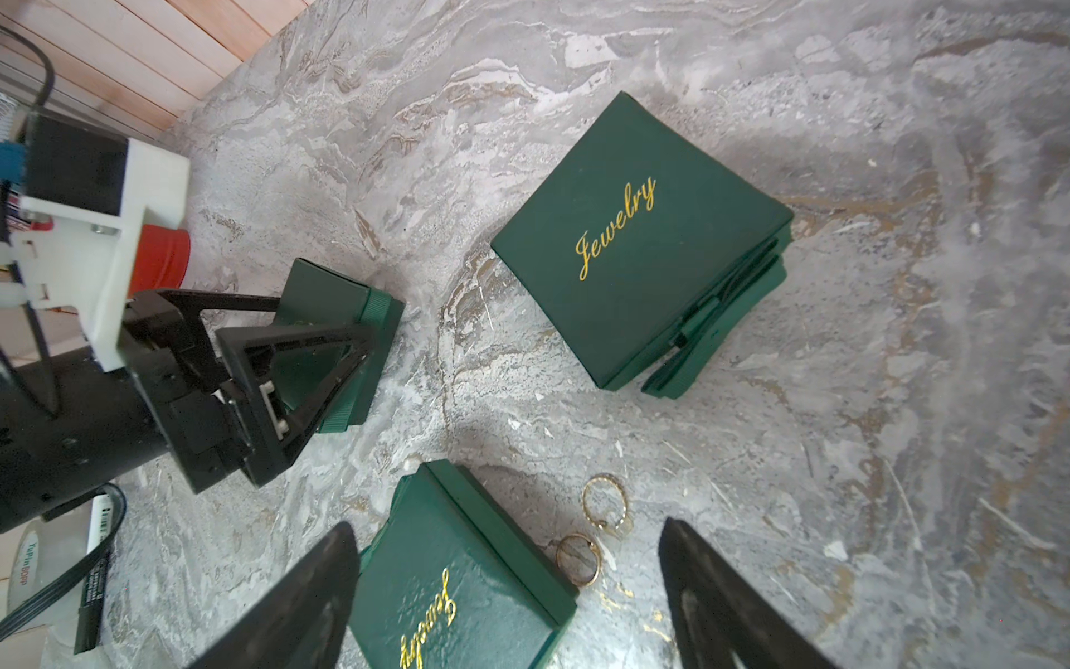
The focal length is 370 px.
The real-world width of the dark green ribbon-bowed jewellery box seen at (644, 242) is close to ten centimetres.
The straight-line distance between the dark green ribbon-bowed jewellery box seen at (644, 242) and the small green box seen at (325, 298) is twenty centimetres.
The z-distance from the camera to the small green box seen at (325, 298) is twenty-four centimetres.
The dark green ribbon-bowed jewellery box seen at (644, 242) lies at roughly fifteen centimetres from the camera.
